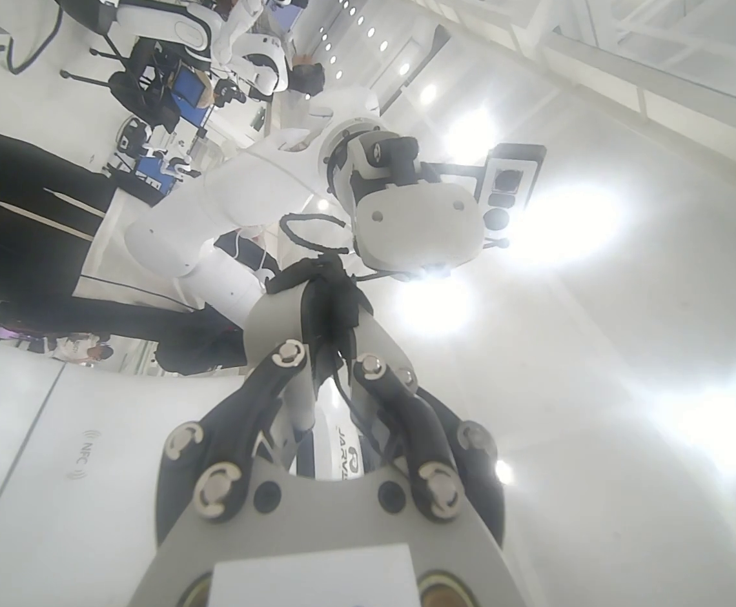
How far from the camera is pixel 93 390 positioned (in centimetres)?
25.7

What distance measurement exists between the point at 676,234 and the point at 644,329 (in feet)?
3.939

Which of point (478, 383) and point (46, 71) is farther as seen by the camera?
point (478, 383)

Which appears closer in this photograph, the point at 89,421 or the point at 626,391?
the point at 89,421

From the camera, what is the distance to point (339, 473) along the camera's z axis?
0.375 meters

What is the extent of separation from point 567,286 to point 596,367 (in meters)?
1.090

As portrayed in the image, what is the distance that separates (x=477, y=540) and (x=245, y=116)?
7.182 metres

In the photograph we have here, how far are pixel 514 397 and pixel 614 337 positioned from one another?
4.707 ft

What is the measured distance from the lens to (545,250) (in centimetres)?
449.1

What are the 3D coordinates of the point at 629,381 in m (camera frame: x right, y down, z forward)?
(3.147, 0.941, 3.983)

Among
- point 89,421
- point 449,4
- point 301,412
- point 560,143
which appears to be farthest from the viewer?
point 449,4

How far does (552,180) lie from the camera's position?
462.6cm

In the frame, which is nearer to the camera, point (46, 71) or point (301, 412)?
point (301, 412)

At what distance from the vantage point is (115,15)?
4.403 feet

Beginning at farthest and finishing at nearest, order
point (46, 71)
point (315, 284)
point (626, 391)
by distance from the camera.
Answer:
point (626, 391) → point (46, 71) → point (315, 284)

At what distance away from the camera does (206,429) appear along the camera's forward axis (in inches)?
2.90

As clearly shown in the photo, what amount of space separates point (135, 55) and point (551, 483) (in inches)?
249.10

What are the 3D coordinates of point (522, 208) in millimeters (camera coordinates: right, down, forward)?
(108, -70, 219)

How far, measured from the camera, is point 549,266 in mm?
4451

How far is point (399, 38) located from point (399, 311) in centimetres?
610.5

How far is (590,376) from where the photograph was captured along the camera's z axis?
13.552 ft

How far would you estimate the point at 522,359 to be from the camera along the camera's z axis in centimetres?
446.0

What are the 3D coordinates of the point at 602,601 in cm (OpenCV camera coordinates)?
(267.9, 346.6, 385.8)
